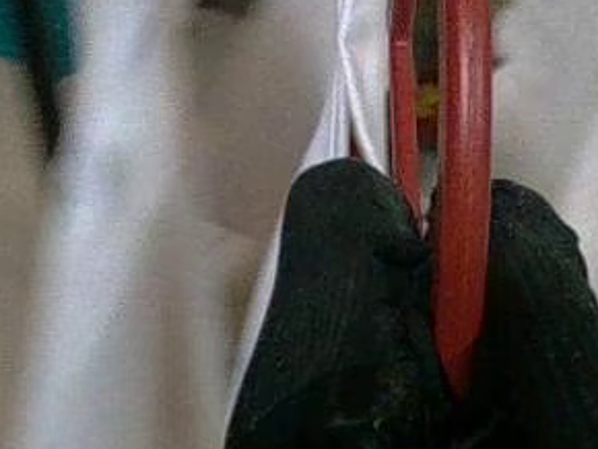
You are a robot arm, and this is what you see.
The spot at column 271, row 390 is at a depth of 7 centimetres.
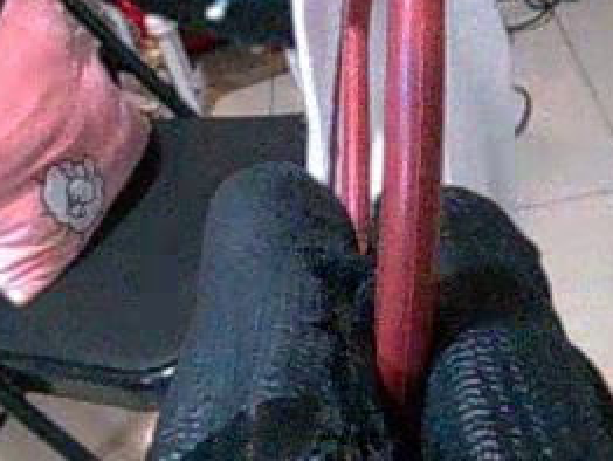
The spot at column 239, row 200 is at a depth of 9 centimetres.
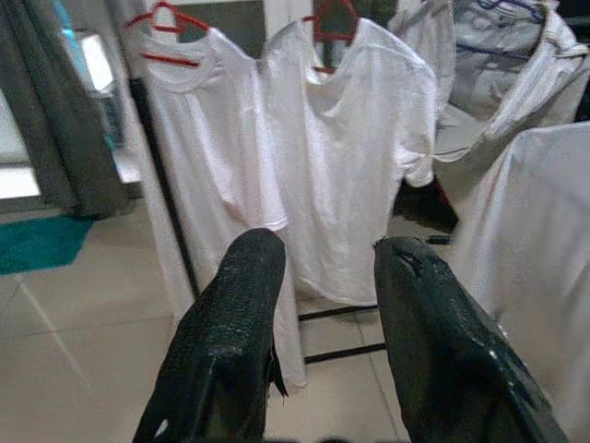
The spot at column 440, row 276 is at a depth of 7 centimetres.
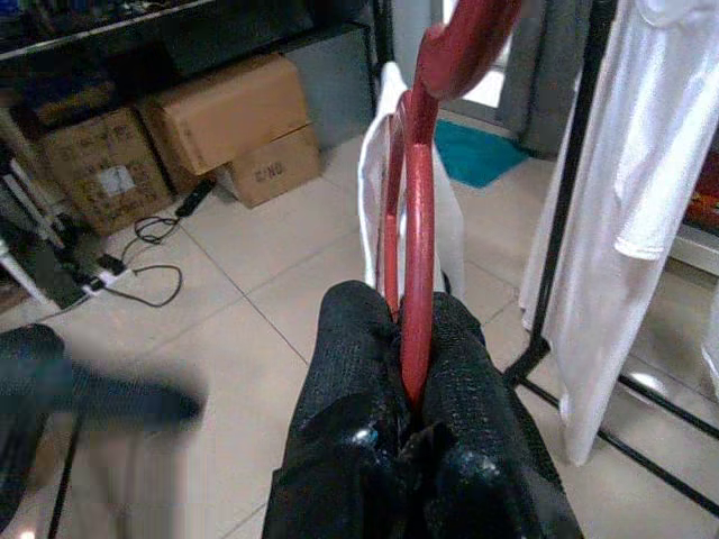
The spot at column 551, row 225 is at a depth of 80 centimetres.
